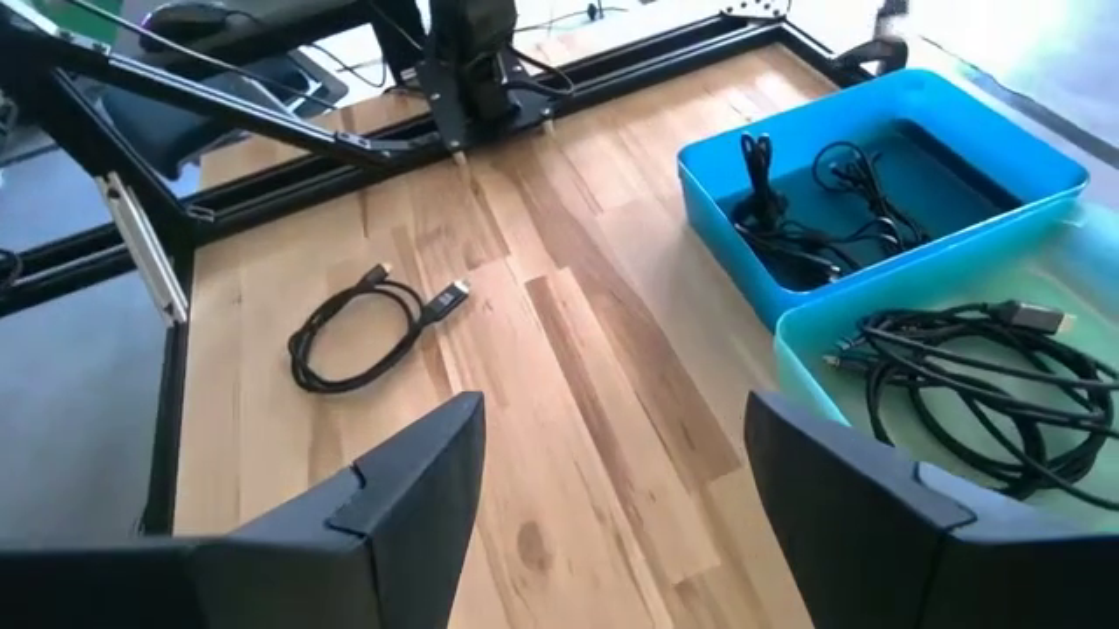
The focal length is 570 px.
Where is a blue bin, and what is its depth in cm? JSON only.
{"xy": [1020, 166], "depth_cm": 45.8}
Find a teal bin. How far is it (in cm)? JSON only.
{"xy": [1058, 276], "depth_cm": 43.1}
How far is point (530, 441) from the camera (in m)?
0.427
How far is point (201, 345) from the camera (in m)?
0.536
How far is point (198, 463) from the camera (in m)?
0.458
